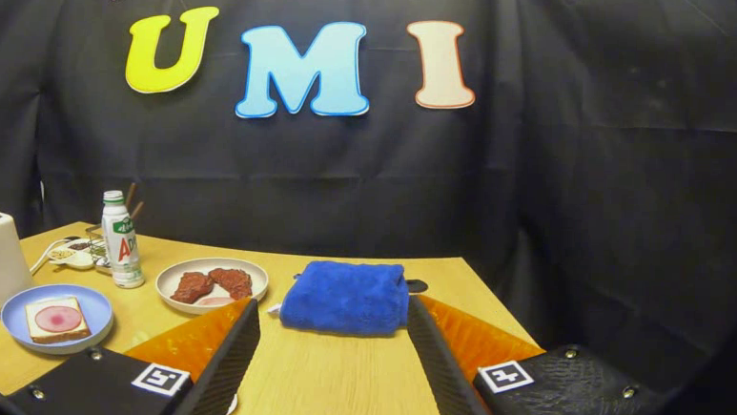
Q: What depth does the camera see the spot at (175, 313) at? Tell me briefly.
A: 34.1 cm.
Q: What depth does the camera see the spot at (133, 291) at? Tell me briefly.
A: 37.0 cm.
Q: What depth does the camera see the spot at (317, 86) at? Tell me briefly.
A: 60.1 cm.
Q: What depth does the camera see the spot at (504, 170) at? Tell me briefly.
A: 63.6 cm.
